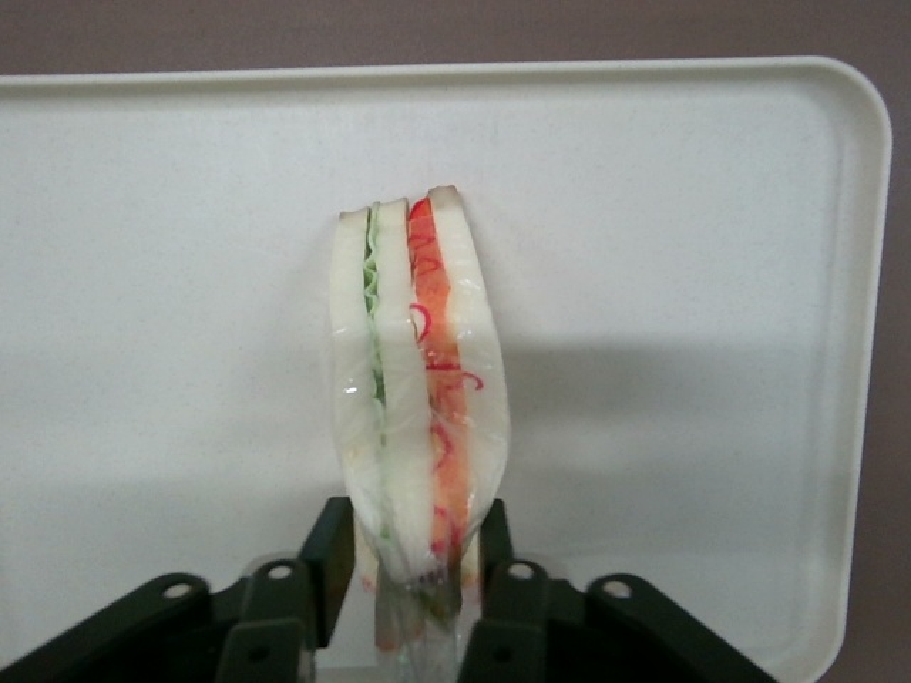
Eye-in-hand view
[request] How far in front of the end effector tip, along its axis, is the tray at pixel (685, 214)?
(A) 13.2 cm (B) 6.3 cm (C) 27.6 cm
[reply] B
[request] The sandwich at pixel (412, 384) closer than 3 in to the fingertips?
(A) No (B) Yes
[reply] B
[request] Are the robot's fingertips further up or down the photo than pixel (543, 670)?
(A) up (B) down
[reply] A
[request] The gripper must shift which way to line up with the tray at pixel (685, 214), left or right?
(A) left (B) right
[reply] B
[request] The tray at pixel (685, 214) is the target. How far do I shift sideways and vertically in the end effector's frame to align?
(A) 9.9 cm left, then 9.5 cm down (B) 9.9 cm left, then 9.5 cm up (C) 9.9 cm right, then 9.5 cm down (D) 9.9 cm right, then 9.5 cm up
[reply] D
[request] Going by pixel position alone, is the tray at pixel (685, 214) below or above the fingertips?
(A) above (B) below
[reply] A
